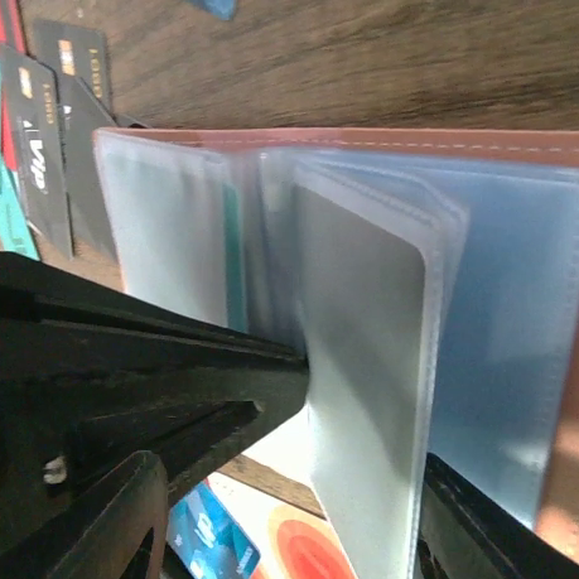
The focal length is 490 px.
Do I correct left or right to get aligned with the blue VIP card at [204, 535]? Left.
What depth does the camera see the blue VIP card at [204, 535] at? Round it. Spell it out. Twenty-three centimetres.
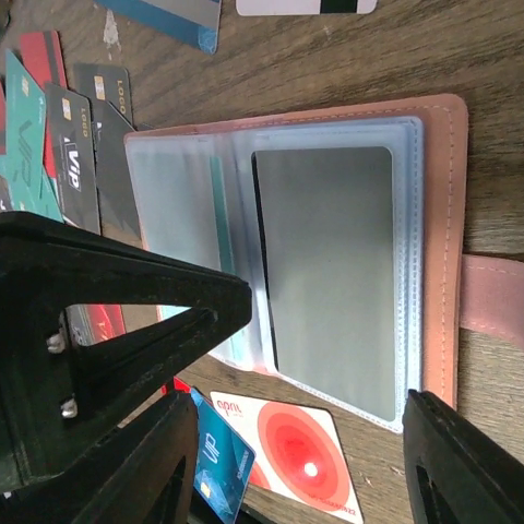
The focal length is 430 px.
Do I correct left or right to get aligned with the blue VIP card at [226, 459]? Left.
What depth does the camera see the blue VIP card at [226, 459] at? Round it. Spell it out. Twenty-four centimetres.
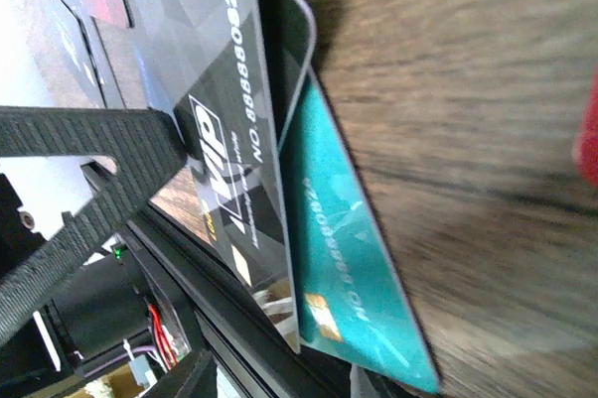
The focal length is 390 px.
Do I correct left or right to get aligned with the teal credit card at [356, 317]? Right.
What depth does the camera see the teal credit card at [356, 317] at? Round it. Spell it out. Seven centimetres.
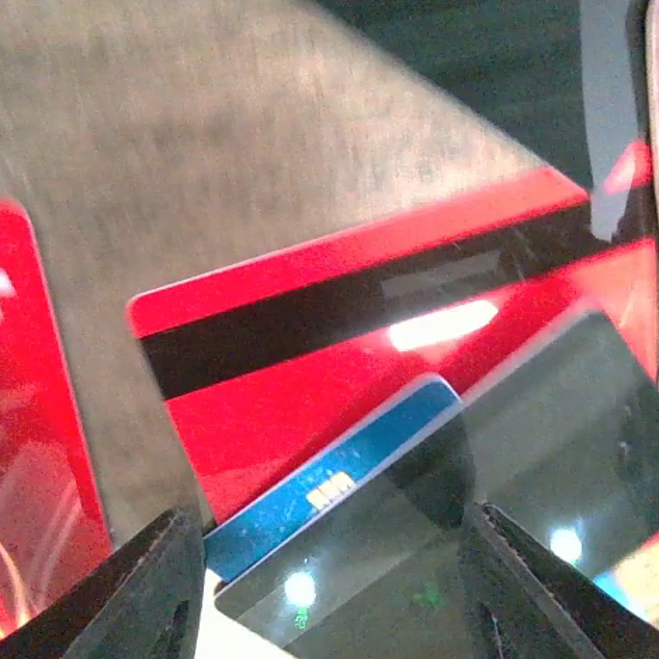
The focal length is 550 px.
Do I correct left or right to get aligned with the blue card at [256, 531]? Left.
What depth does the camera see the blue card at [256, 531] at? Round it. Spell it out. Ten centimetres.
